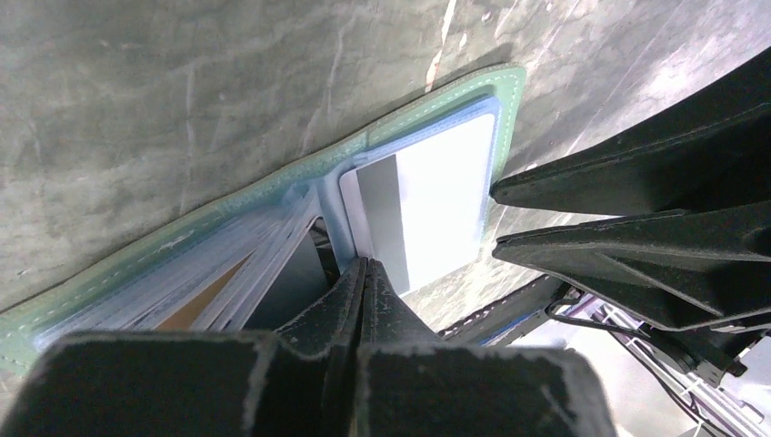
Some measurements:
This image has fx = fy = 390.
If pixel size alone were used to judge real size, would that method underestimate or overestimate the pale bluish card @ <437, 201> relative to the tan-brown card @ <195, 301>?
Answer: underestimate
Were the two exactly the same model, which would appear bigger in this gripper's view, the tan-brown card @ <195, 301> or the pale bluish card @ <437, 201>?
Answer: the tan-brown card
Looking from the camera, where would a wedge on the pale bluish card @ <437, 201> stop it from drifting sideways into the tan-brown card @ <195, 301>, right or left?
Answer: left
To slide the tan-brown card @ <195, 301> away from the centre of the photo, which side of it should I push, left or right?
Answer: right
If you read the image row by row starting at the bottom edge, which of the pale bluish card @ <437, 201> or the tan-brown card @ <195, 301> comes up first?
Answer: the tan-brown card
